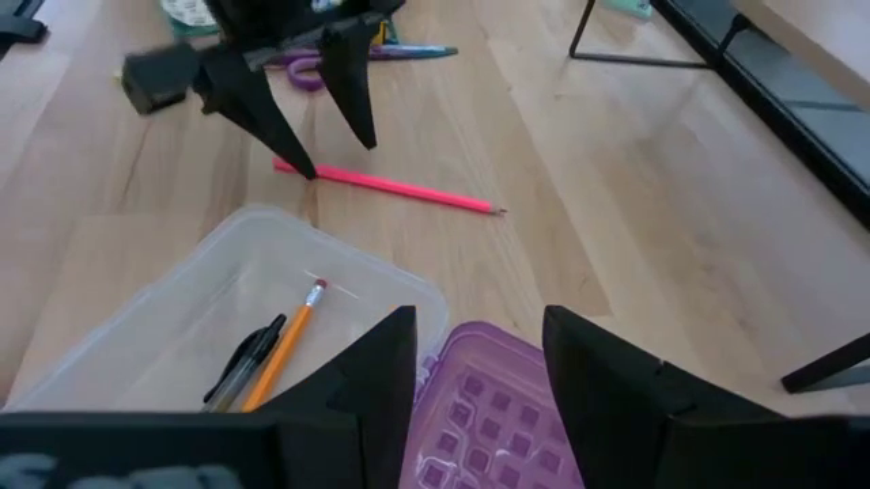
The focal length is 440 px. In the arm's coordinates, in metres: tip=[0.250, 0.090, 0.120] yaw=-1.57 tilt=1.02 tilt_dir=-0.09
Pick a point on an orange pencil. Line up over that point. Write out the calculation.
Orange pencil: at (264, 386)
Where the gripper would land: (419, 447)
Offset right in the picture ≈ -0.078 m
Offset up in the picture ≈ 0.025 m
Picture right, in the arm's axes = (cos(yaw), sin(yaw)) = (cos(-1.57), sin(-1.57)) = (0.001, -1.000)
Picture up, in the arm's axes = (-sin(yaw), cos(yaw)) = (1.000, 0.001)
Move = offset right × picture right + offset up × picture up = -0.078 × (0.001, -1.000) + 0.025 × (1.000, 0.001) = (0.025, 0.078) m
Target = tip + move = (0.250, 0.090) + (0.025, 0.078) = (0.275, 0.168) m
Distance to move = √(0.025² + 0.078²) = 0.082 m
Lined up to begin with (within 0.02 m)? 0.082 ≥ 0.02, so no
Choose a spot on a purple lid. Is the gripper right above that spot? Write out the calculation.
Purple lid: at (487, 440)
Where the gripper would land: (419, 447)
Offset right in the picture ≈ 0.034 m
Offset up in the picture ≈ 0.005 m
Picture right, in the arm's axes = (cos(yaw), sin(yaw)) = (cos(-1.57), sin(-1.57)) = (0.001, -1.000)
Picture up, in the arm's axes = (-sin(yaw), cos(yaw)) = (1.000, 0.001)
Move = offset right × picture right + offset up × picture up = 0.034 × (0.001, -1.000) + 0.005 × (1.000, 0.001) = (0.005, -0.034) m
Target = tip + move = (0.250, 0.090) + (0.005, -0.034) = (0.255, 0.056) m
Distance to move = √(0.005² + (-0.034)²) = 0.034 m
Lined up (within 0.02 m)? 0.034 ≥ 0.02, so no
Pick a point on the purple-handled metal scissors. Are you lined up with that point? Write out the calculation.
Purple-handled metal scissors: at (301, 60)
Where the gripper would land: (419, 447)
Offset right in the picture ≈ -0.114 m
Offset up in the picture ≈ 0.315 m
Picture right, in the arm's axes = (cos(yaw), sin(yaw)) = (cos(-1.57), sin(-1.57)) = (0.001, -1.000)
Picture up, in the arm's axes = (-sin(yaw), cos(yaw)) = (1.000, 0.001)
Move = offset right × picture right + offset up × picture up = -0.114 × (0.001, -1.000) + 0.315 × (1.000, 0.001) = (0.315, 0.114) m
Target = tip + move = (0.250, 0.090) + (0.315, 0.114) = (0.565, 0.204) m
Distance to move = √(0.315² + 0.114²) = 0.335 m
Lined up (within 0.02 m)? 0.335 ≥ 0.02, so no
